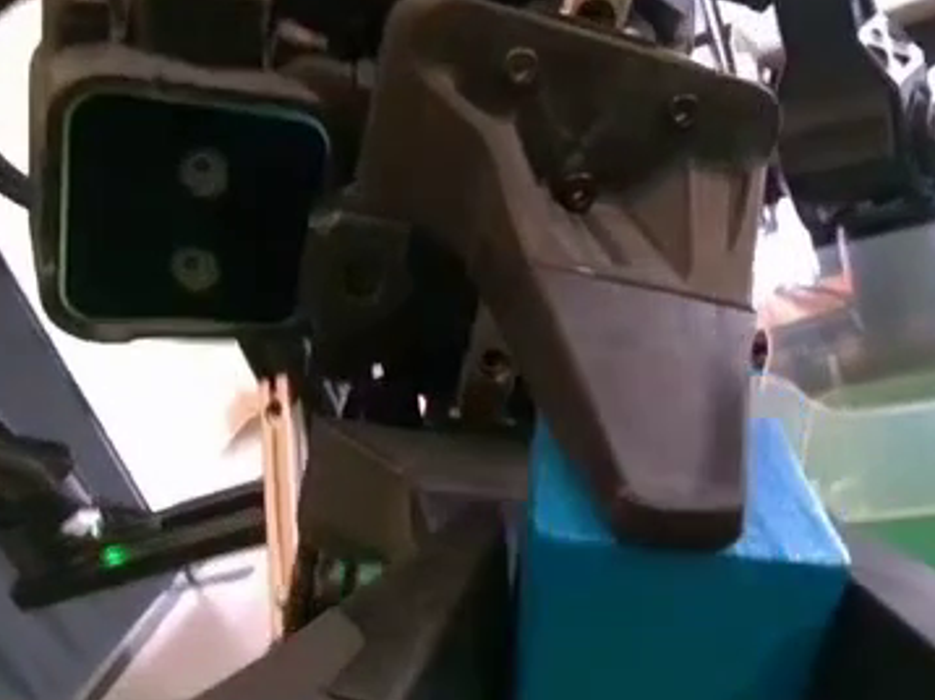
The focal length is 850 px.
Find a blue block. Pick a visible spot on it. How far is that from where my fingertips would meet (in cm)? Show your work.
Where the fingertips would meet: at (646, 535), depth ≈ 10.9 cm
Blue block: at (667, 643), depth ≈ 8.3 cm
Forward = object depth − fingertip depth = 8.3 − 10.9 = -2.6 cm
Right of the fingertips ≈ 0.0 cm
Down from the fingertips ≈ 0.6 cm
Straight-line distance = √(forward² + right² + down²) = √((-2.6)² + 0.0² + 0.6²) = 2.7 cm
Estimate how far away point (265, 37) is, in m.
0.145
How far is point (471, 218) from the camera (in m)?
0.106
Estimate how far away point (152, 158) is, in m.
0.140
